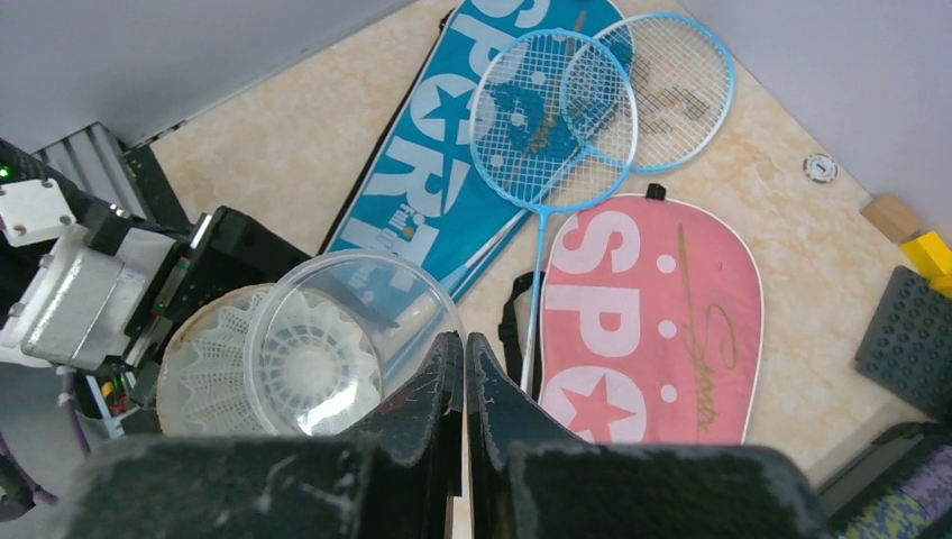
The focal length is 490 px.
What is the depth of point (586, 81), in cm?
60.2
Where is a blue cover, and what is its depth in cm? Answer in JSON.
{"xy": [428, 212], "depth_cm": 56.2}
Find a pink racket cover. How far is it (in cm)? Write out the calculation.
Pixel: (652, 302)
Edge pixels: (541, 317), (761, 320)
Span in the image = sqrt((761 - 541)**2 + (320 - 317)**2) = 220 px
Actual span ~ 23.3 cm
Depth = focal length * actual span / span in the image = 490 * 23.3 / 220 = 51.9 cm
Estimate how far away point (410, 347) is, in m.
0.163
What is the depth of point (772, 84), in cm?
61.6
